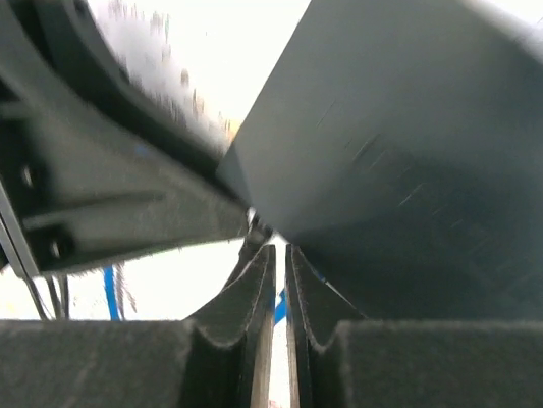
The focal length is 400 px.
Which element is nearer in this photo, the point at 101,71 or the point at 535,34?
the point at 535,34

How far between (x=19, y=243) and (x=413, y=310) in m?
0.14

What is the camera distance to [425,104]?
0.11m

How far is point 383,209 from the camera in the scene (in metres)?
0.13

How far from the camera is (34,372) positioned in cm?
3.2

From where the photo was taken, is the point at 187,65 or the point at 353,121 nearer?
the point at 353,121

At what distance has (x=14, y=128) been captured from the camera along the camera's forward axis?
0.14m

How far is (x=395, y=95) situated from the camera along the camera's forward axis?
114mm

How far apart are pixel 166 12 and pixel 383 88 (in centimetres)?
11.9

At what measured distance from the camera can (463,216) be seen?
114mm

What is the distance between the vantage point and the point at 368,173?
0.13 metres

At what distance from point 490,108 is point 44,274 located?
159mm

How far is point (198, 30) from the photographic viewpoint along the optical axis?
0.18m

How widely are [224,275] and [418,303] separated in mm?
116

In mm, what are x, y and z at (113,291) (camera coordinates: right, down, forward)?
(-113, 62, 288)

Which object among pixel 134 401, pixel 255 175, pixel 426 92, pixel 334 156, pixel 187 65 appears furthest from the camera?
pixel 187 65

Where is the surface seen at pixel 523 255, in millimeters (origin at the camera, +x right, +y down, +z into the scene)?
(70, 14, 108)

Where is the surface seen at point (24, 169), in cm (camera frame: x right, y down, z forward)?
(-8.7, -1.2, 14.3)

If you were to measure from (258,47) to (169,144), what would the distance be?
0.184 ft

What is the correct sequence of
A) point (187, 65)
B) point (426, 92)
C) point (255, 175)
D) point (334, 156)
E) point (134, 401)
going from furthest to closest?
point (187, 65), point (255, 175), point (334, 156), point (426, 92), point (134, 401)

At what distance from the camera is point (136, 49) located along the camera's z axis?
202 mm

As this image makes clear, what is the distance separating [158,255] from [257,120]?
5.26 inches
